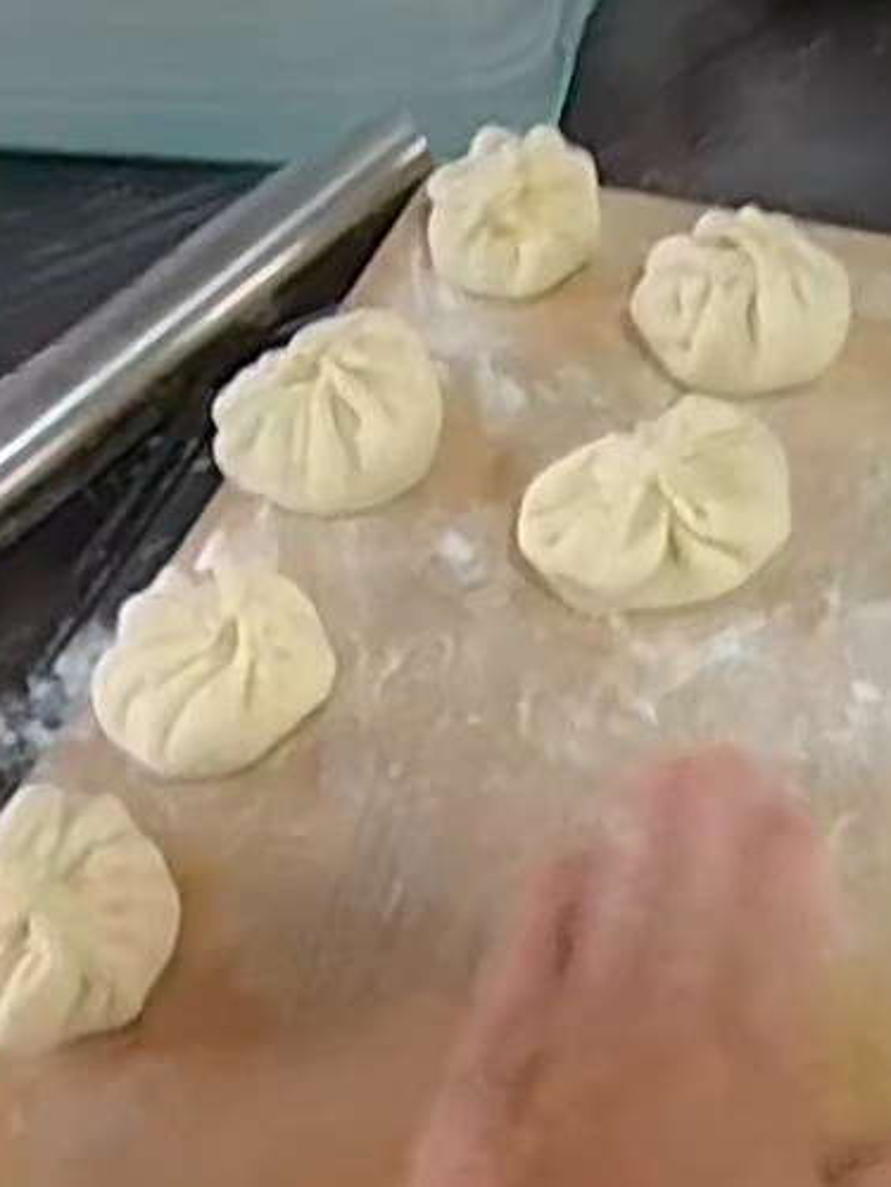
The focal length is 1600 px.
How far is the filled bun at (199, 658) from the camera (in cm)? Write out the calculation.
Edges: (93, 673), (336, 673)
True size ≈ 6.0 cm
Size in the image = 336 - 93 = 243 px
Depth = focal length * true size / size in the image = 1600 * 6.0 / 243 = 39.5 cm
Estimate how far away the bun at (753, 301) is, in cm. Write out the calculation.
Edges: (628, 303), (851, 302)
True size ≈ 6.3 cm
Size in the image = sqrt((851 - 628)^2 + (303 - 302)^2) = 223 px
Depth = focal length * true size / size in the image = 1600 * 6.3 / 223 = 45.2 cm
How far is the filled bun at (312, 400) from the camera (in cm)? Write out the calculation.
Edges: (211, 413), (443, 413)
True size ≈ 6.5 cm
Size in the image = 443 - 211 = 232 px
Depth = focal length * true size / size in the image = 1600 * 6.5 / 232 = 44.8 cm
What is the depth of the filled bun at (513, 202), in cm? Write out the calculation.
Edges: (428, 213), (602, 213)
True size ≈ 5.3 cm
Size in the image = 602 - 428 = 174 px
Depth = focal length * true size / size in the image = 1600 * 5.3 / 174 = 48.7 cm
